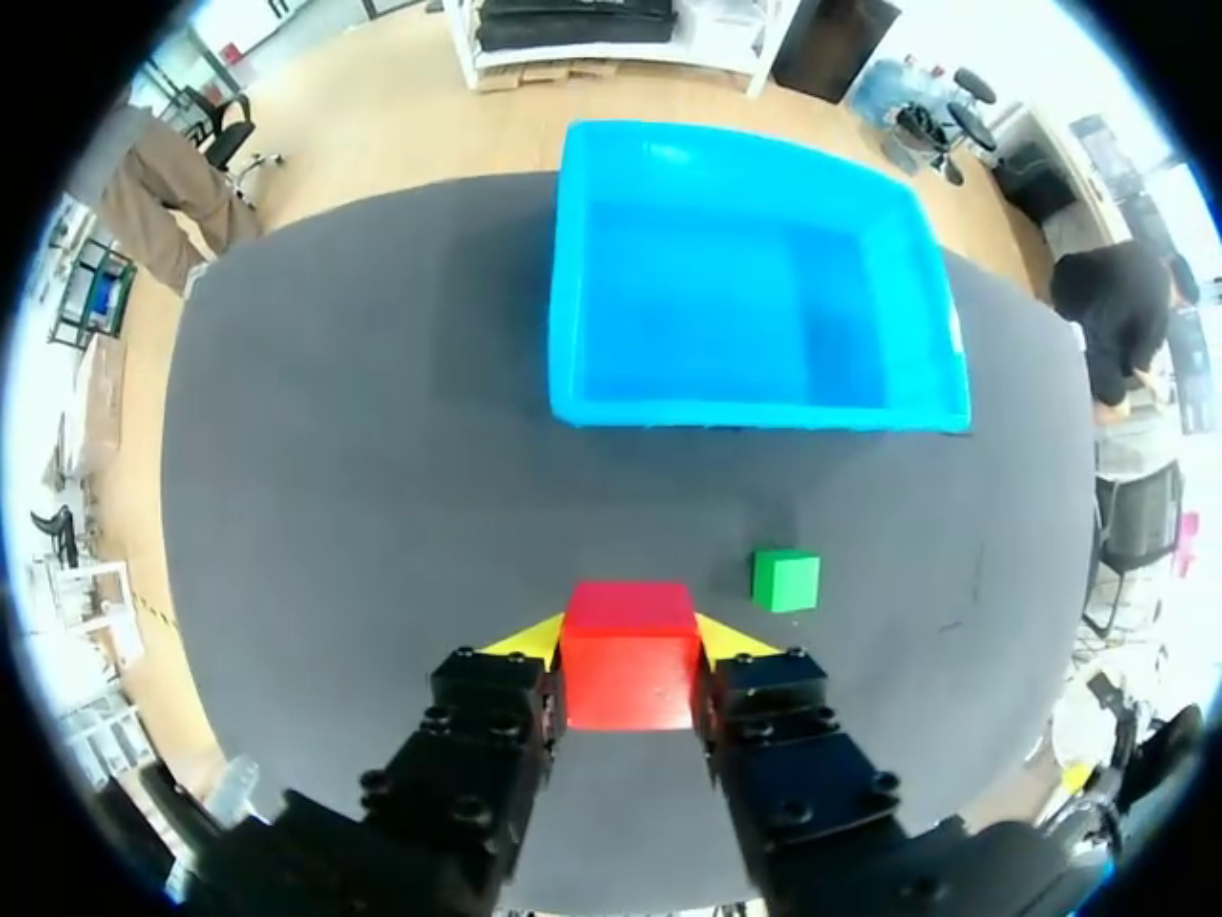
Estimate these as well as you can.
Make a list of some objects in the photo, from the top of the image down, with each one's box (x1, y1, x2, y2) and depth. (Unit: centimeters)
- blue plastic bin: [548, 122, 970, 432]; 22.4 cm
- green cube: [752, 548, 821, 613]; 19.8 cm

